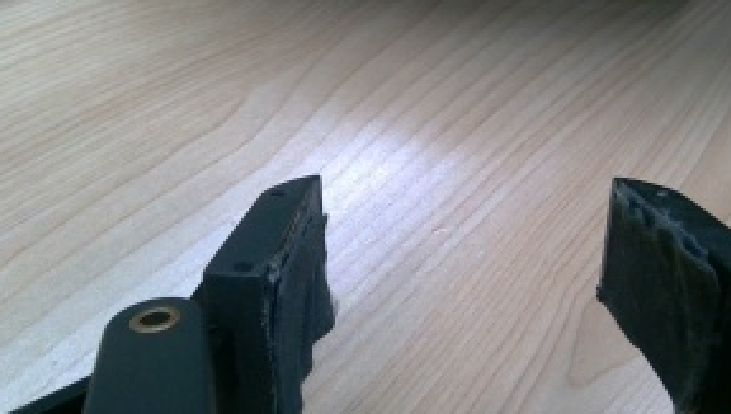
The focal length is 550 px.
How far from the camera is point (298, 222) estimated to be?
8.8 centimetres

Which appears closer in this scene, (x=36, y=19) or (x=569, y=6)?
(x=36, y=19)

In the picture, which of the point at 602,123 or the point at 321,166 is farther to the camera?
the point at 602,123

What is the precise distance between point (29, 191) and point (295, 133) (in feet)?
0.239

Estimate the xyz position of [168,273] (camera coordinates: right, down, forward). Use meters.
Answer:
(-0.051, 0.017, 0.149)

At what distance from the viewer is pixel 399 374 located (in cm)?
14.6

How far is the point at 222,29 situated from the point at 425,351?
0.122 m

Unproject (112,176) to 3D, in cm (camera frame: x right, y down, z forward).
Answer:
(-6.9, -0.8, 15.8)

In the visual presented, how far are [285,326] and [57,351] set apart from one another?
8.8 centimetres

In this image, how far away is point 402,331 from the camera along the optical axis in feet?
0.497

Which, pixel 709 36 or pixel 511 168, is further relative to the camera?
pixel 709 36

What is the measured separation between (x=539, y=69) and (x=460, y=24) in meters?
0.034

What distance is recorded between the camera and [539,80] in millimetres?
199

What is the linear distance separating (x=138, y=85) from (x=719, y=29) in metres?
0.235

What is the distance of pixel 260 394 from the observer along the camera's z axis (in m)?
0.076

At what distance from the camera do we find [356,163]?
0.565 ft

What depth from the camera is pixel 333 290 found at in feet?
0.503

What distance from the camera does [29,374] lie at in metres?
0.134

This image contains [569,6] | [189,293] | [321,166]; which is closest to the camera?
[189,293]

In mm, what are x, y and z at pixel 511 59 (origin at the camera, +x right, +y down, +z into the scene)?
(55, -55, 202)

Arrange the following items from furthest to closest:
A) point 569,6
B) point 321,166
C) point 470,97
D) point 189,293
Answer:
point 569,6 → point 470,97 → point 321,166 → point 189,293

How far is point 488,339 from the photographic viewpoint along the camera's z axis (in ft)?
0.505

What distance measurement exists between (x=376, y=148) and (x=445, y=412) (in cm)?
8.1
